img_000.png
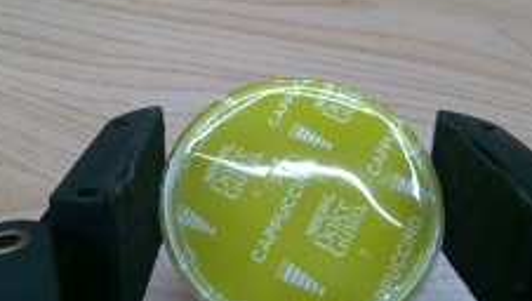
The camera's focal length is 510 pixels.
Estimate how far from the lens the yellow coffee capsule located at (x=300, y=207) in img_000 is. From the lens, the yellow coffee capsule located at (x=300, y=207) in img_000 is about 9.0 cm away.
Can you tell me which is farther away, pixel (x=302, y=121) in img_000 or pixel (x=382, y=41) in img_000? Of pixel (x=302, y=121) in img_000 and pixel (x=382, y=41) in img_000, the camera is farther from pixel (x=382, y=41) in img_000.
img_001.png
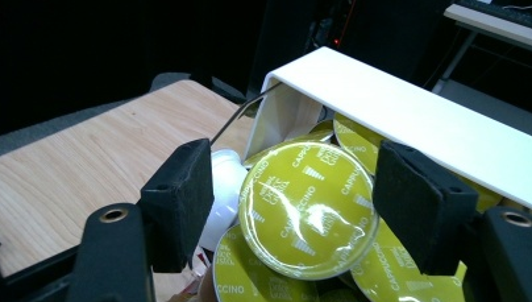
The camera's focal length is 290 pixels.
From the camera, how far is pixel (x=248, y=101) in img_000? Pixel (x=248, y=101) in img_000 lies at roughly 9.7 cm from the camera.
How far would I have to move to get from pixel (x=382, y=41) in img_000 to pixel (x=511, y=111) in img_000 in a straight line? The estimated distance from pixel (x=511, y=111) in img_000 to pixel (x=382, y=41) in img_000 is 4.6 cm.
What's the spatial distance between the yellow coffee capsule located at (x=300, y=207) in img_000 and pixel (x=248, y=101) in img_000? The actual distance between the yellow coffee capsule located at (x=300, y=207) in img_000 and pixel (x=248, y=101) in img_000 is close to 2.2 cm.
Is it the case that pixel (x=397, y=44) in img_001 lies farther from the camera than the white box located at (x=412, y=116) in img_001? yes
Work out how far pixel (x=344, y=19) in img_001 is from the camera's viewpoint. The distance from the camera to pixel (x=344, y=19) in img_001 is 166.2 cm.
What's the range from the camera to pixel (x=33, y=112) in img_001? Pixel (x=33, y=112) in img_001 sits 98.3 cm from the camera.
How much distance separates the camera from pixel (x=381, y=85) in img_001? Pixel (x=381, y=85) in img_001 sits 16.6 cm from the camera.
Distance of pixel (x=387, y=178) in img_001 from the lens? Relative to the camera, pixel (x=387, y=178) in img_001 sits at a depth of 8.5 cm.
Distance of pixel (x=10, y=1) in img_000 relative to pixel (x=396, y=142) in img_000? Straight-line distance, pixel (x=396, y=142) in img_000 to pixel (x=10, y=1) in img_000: 14.4 cm.
